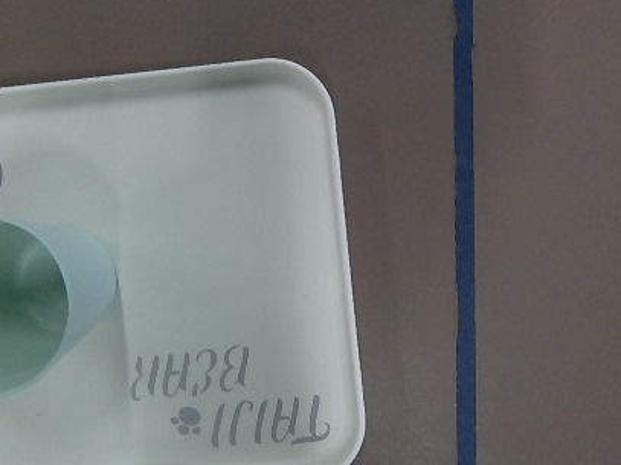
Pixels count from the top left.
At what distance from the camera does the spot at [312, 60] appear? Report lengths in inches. 14.5
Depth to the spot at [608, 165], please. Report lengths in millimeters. 360
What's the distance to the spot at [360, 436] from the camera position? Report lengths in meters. 0.370
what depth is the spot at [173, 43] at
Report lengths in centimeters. 37.3
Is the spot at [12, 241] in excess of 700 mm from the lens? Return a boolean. False
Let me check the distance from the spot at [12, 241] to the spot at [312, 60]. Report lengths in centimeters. 17.9
